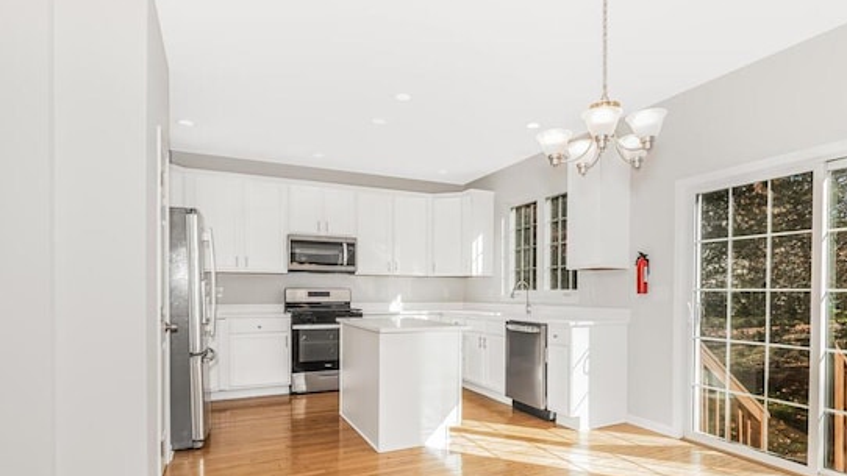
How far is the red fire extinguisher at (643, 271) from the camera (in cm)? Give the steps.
Endpoints: (642, 252), (642, 295)
Real span: about 36.0 cm
Span in the image = 295 - 252 = 43 px
Focal length: about 520 px
Depth = focal length * real span / span in the image = 520 * 36.0 / 43 = 435.3 cm
